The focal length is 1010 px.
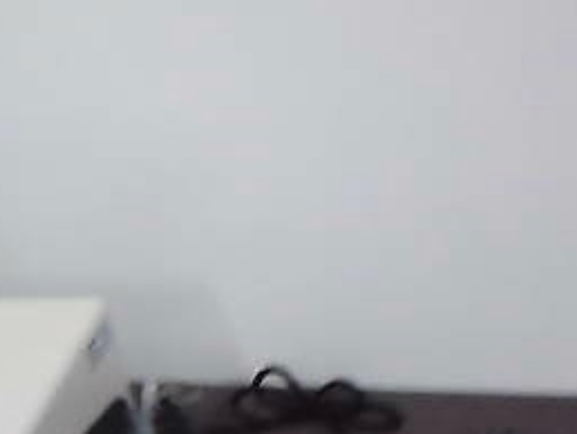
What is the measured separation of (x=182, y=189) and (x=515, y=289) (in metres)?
0.289

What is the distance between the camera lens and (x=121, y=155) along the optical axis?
0.860 m

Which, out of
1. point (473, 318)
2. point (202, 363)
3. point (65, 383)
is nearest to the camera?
point (65, 383)

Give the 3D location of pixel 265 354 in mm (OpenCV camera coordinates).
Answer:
(-22, 129, 944)

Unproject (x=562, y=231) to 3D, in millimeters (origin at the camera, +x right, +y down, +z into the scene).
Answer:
(214, 12, 838)

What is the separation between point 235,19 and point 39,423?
0.350 metres

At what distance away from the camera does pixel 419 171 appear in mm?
830

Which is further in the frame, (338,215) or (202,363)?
(202,363)

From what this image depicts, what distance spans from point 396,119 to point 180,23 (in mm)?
187

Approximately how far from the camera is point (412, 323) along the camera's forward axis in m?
0.902

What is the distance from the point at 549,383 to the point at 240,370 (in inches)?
10.67

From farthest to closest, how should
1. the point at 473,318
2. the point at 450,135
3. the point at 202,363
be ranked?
1. the point at 202,363
2. the point at 473,318
3. the point at 450,135

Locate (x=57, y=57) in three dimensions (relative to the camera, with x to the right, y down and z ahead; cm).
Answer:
(-19.2, -13.4, 82.3)

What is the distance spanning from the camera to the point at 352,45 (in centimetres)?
78.7

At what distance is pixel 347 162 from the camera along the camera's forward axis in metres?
0.834

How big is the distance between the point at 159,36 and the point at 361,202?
21.5cm

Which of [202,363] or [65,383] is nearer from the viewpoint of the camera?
[65,383]

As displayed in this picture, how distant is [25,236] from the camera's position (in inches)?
35.95

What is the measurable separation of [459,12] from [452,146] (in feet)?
0.352

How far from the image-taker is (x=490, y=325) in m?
0.892

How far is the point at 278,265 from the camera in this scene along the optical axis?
0.893 m

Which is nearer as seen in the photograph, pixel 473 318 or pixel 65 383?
pixel 65 383

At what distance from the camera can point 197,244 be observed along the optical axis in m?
0.893
